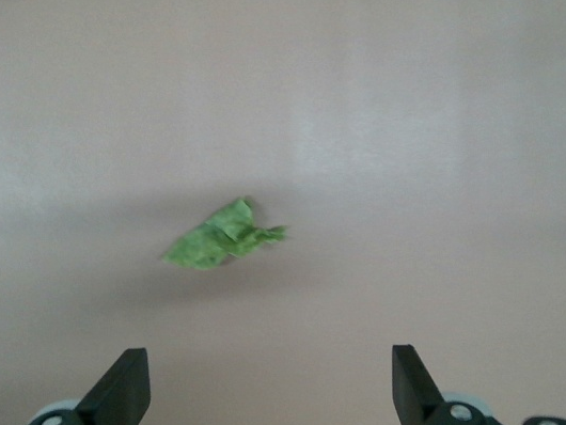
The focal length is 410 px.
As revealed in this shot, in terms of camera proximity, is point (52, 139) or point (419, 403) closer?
point (419, 403)

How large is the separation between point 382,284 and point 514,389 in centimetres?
21.5

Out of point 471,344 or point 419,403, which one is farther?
point 471,344

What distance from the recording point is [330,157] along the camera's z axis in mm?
484

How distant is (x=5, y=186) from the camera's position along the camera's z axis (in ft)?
1.624

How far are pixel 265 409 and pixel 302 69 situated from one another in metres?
0.413

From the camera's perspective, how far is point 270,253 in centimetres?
49.7

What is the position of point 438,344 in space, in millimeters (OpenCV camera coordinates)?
(191, 162, 503)

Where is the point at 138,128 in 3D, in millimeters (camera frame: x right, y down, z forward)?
(-168, -98, 486)

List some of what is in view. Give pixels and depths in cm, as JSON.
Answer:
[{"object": "lettuce", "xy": [222, 240], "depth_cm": 49.4}]

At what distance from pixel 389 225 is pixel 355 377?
19.2 cm

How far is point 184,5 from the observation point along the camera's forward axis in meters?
0.471

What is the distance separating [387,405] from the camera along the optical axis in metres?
0.512

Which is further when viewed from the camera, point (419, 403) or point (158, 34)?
point (158, 34)

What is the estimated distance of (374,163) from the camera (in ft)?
1.587

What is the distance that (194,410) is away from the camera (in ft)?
1.694

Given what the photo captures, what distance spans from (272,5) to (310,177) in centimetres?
20.3

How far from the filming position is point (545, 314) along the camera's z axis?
1.631ft
